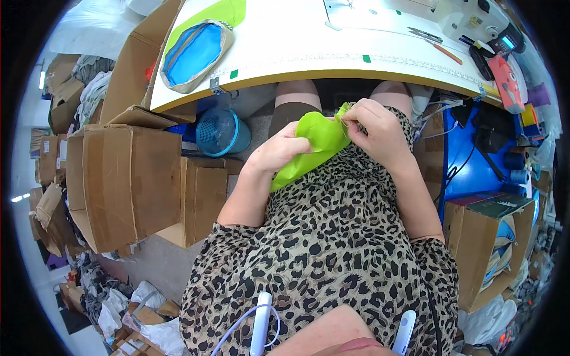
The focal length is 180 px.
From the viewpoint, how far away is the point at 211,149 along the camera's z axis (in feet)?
3.361

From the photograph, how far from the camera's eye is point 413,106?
465 millimetres

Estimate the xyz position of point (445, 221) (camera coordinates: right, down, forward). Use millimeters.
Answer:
(468, 132, 393)

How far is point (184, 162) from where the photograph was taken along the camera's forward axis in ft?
2.073

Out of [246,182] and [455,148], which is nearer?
[246,182]

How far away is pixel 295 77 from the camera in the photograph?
1.088 feet

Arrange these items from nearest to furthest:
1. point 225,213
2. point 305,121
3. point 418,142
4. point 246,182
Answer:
1. point 305,121
2. point 246,182
3. point 225,213
4. point 418,142

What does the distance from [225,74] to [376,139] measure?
13.19 inches

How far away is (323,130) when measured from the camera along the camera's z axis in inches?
9.22

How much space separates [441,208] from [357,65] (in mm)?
483

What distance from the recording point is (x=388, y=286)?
163 mm

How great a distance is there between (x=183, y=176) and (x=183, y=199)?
0.092 metres

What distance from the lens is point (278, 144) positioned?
0.756 feet

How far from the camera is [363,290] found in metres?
0.172

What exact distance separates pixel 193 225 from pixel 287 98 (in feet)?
2.086

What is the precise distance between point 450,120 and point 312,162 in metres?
0.507

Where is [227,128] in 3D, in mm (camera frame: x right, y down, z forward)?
(-353, -276, 946)

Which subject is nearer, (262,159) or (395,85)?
(262,159)

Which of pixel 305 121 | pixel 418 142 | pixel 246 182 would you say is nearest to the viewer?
pixel 305 121

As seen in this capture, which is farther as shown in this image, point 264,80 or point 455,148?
point 455,148

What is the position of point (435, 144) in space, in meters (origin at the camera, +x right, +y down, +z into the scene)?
(0.500, -0.117, 0.474)

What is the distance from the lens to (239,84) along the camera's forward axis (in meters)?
0.350

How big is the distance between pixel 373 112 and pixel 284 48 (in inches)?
9.79
